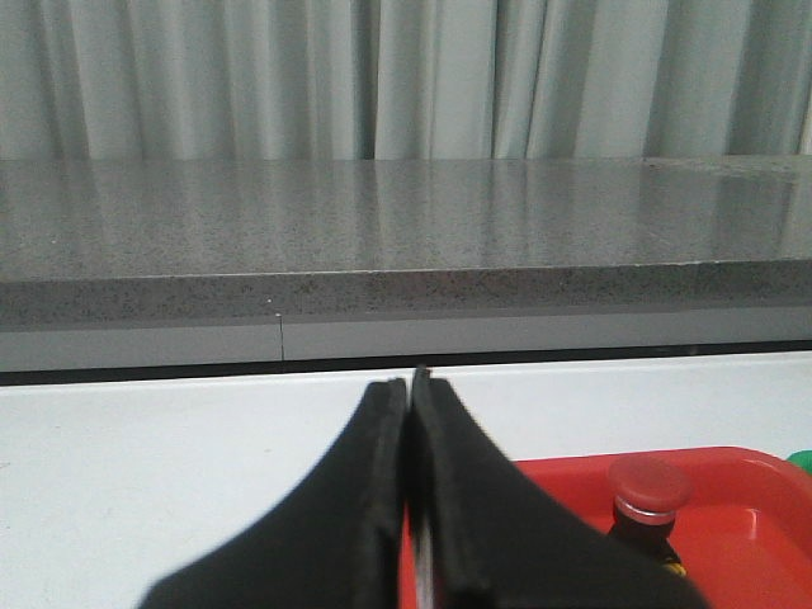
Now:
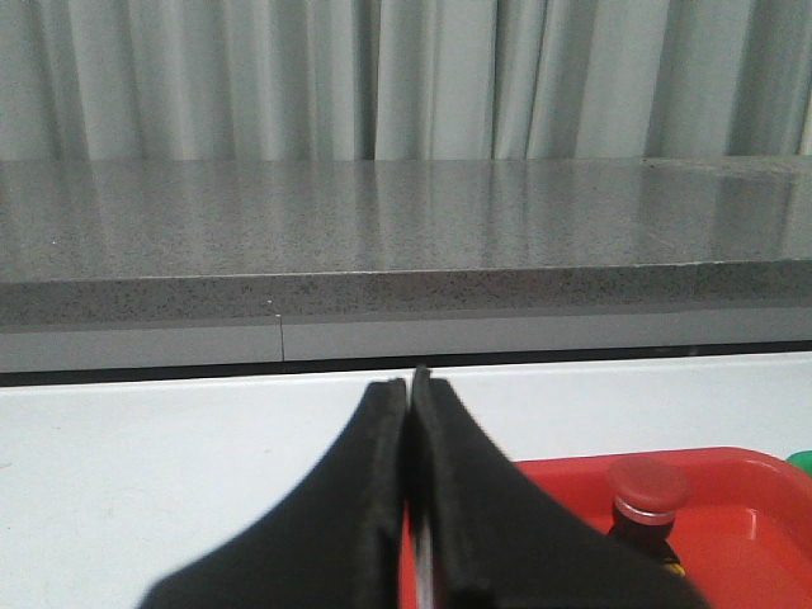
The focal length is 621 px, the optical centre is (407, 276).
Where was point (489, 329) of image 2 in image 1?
[489, 328]
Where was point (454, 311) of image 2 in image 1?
[455, 310]
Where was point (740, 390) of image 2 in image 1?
[740, 389]
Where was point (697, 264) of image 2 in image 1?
[697, 263]
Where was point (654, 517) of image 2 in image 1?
[654, 516]
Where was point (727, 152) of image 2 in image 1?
[727, 152]
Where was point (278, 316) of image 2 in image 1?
[278, 315]
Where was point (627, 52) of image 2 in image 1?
[627, 52]
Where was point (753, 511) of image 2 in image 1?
[753, 511]
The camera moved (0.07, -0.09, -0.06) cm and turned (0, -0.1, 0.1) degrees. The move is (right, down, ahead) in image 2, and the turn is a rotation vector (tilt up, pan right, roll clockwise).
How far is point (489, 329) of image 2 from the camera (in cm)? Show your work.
Same point in image 1: (489, 328)
Lens distortion: small
Corrected for the turn = (489, 328) rotated by (0, 0.1, -0.1) degrees = (490, 328)
Shift in x = 490 - 489 = 1 px, too small to triangulate
Depth by eye ≈ 58.8 cm
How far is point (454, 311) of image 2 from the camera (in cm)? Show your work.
Same point in image 1: (455, 310)
Lens distortion: small
Corrected for the turn = (455, 310) rotated by (0, 0.1, -0.1) degrees = (456, 310)
Shift in x = 456 - 454 = 2 px, too small to triangulate
Depth by eye ≈ 56.8 cm
